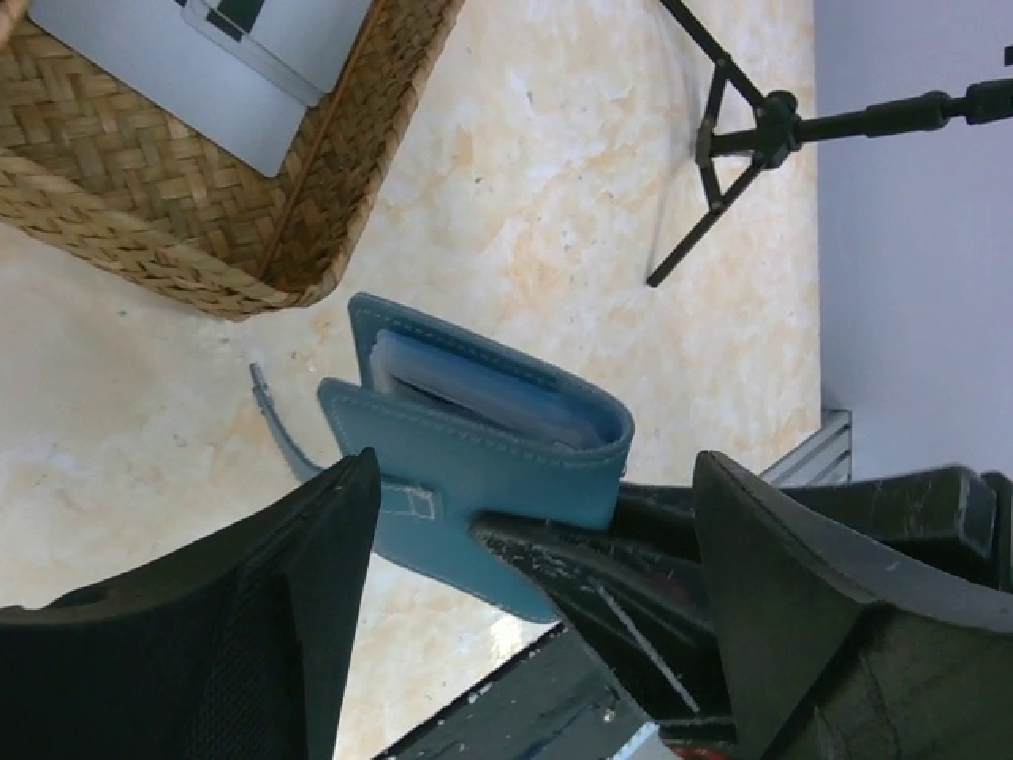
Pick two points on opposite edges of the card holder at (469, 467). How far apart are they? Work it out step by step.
Real size ~ 8.0 cm
Edge pixels: (320, 401), (608, 521)
Apparent size = sqrt((608 - 320)**2 + (521 - 401)**2) = 312 px
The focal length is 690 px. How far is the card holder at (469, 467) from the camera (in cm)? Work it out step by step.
Distance from the camera = focal length * real size / apparent size = 690 * 8.0 / 312 = 17.7 cm
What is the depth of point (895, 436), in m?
0.69
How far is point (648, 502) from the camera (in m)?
0.18
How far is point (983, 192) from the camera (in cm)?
57.8
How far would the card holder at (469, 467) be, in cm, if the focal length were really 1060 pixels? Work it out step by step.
Distance from the camera = focal length * real size / apparent size = 1060 * 8.0 / 312 = 27.2 cm
